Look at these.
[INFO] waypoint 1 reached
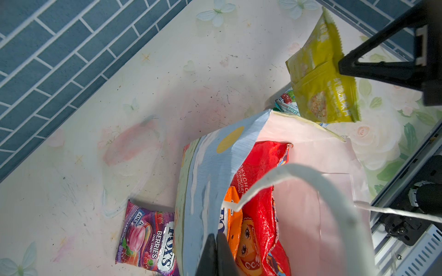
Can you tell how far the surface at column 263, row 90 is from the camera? about 41.9 centimetres
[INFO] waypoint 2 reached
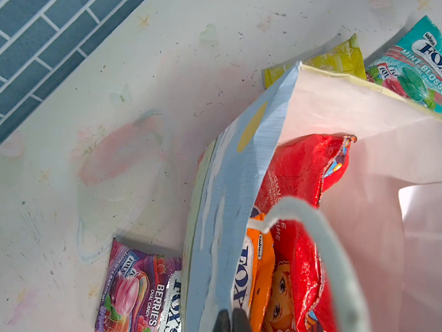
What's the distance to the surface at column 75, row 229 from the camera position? about 43.6 centimetres
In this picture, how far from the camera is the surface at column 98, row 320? about 36.8 centimetres
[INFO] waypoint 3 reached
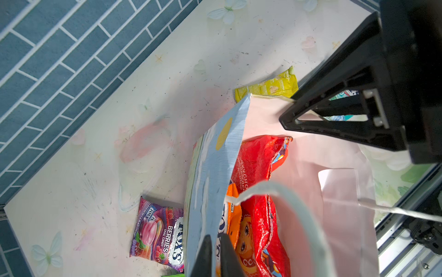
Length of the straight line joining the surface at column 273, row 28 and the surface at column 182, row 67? about 28.0 centimetres
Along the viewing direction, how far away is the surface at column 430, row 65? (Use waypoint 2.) about 35.4 centimetres
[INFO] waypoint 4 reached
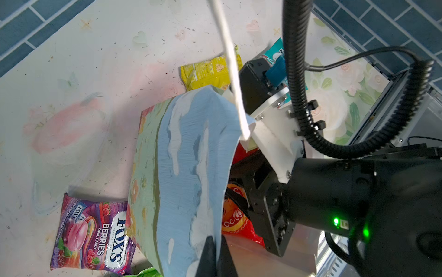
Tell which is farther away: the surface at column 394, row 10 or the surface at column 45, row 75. the surface at column 394, row 10
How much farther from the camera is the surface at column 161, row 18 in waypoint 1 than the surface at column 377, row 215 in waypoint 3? 14.5 centimetres
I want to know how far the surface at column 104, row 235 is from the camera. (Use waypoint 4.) about 28.1 centimetres
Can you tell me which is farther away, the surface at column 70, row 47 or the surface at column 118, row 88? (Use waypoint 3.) the surface at column 118, row 88
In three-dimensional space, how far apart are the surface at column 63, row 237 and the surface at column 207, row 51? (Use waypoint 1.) about 60.7 centimetres
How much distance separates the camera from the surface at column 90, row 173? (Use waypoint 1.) about 42.0 centimetres
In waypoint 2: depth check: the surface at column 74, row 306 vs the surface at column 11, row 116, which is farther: the surface at column 11, row 116
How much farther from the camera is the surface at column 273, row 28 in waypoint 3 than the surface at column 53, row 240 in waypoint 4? 14.2 centimetres
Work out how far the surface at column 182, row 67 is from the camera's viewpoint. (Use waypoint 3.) about 46.3 centimetres
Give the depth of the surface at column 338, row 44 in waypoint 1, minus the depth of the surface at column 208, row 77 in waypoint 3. -26.2 centimetres
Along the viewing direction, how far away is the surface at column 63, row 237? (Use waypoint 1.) about 39.9 centimetres
